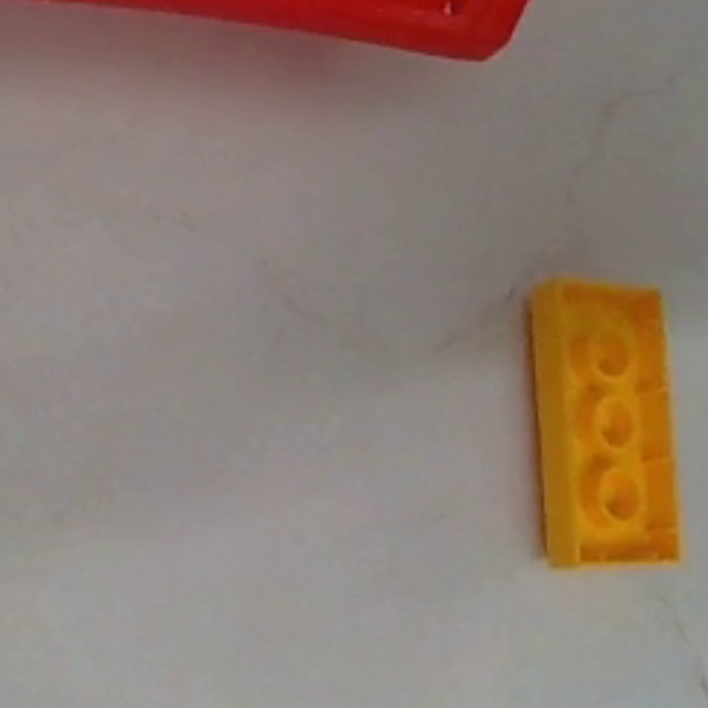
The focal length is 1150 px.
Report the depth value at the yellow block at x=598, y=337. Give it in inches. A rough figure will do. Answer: 10
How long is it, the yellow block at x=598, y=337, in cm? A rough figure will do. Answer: 6
